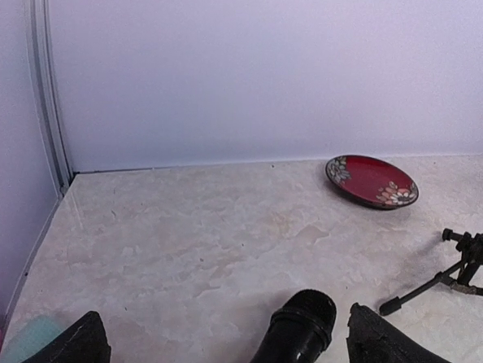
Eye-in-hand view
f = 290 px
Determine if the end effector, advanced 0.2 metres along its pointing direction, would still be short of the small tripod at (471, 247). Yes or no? no
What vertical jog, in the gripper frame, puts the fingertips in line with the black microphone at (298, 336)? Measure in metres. 0.080 metres down
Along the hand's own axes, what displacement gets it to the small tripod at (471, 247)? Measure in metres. 0.241 metres to the right, 0.056 metres down and 0.093 metres forward
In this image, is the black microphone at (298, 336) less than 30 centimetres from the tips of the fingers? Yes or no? yes
